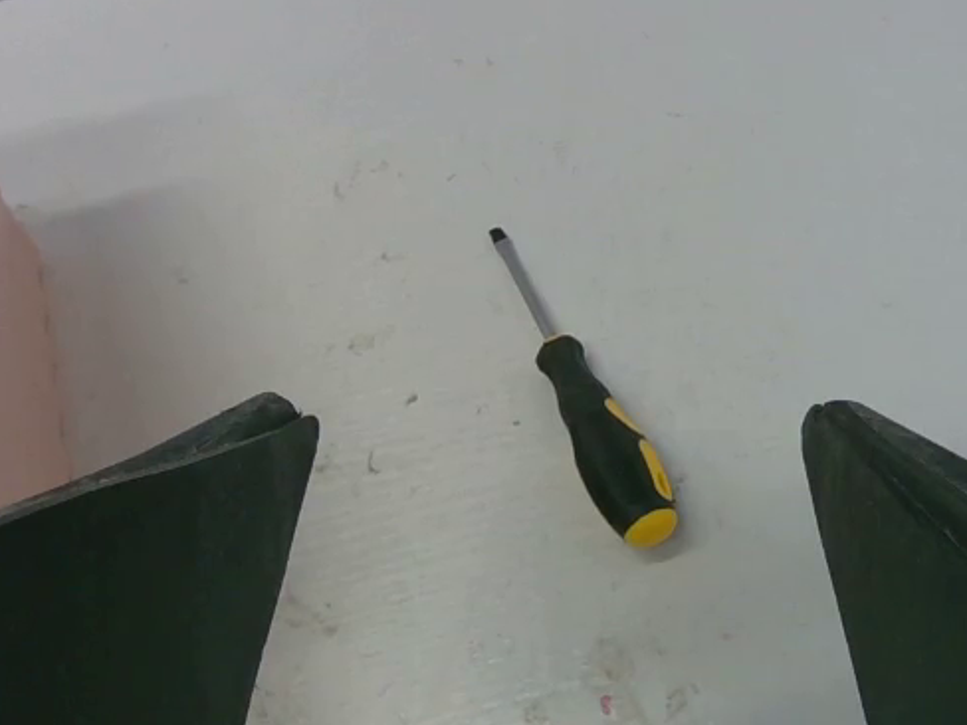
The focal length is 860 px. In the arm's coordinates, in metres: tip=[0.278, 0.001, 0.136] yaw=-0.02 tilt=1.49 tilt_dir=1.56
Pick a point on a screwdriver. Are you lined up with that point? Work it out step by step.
Screwdriver: at (621, 466)
Where the gripper would land, going straight down: (627, 637)
Offset right in the picture ≈ 0.001 m
Offset up in the picture ≈ 0.047 m
Picture right, in the arm's axes = (cos(yaw), sin(yaw)) = (cos(-0.02), sin(-0.02)) = (1.000, -0.020)
Picture up, in the arm's axes = (-sin(yaw), cos(yaw)) = (0.020, 1.000)
Move = offset right · picture right + offset up · picture up = 0.001 · (1.000, -0.020) + 0.047 · (0.020, 1.000) = (0.002, 0.047) m
Target = tip + move = (0.278, 0.001) + (0.002, 0.047) = (0.280, 0.048) m
Distance to move = √(0.002² + 0.047²) = 0.047 m
Lined up (within 0.02 m)? 0.047 ≥ 0.02, so no
